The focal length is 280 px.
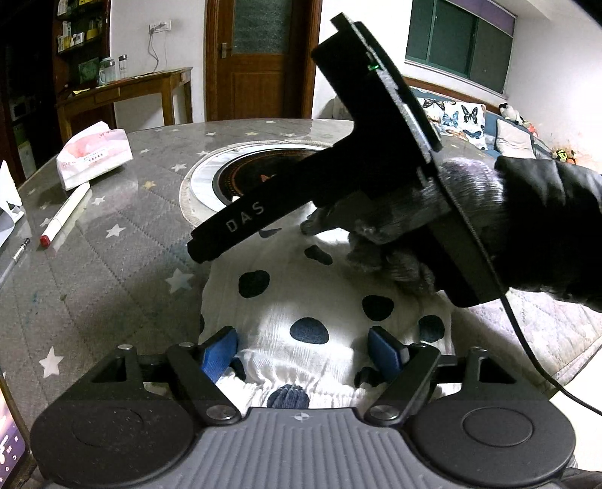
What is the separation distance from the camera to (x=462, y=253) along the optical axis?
14.3 cm

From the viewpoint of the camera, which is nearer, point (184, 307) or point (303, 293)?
point (303, 293)

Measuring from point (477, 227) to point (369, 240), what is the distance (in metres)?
0.065

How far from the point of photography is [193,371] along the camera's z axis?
3.08 inches

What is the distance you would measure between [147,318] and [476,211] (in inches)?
8.68

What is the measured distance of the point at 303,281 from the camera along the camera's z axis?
0.532 ft

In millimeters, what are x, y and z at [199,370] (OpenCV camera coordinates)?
(-32, 33, 79)

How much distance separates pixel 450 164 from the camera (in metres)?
0.130

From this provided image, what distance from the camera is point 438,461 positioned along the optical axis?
4.1cm

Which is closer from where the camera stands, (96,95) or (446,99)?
(96,95)

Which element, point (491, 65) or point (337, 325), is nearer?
point (337, 325)

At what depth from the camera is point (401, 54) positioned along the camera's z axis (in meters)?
1.763

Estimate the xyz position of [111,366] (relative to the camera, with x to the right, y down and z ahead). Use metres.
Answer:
(-0.063, 0.034, 0.073)

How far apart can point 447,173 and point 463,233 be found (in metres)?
0.034

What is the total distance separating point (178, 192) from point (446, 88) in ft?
10.407

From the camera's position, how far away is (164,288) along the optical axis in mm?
198

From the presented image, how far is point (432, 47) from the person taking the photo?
2216mm

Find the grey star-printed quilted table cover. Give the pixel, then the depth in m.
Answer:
(112, 245), 0.229 m
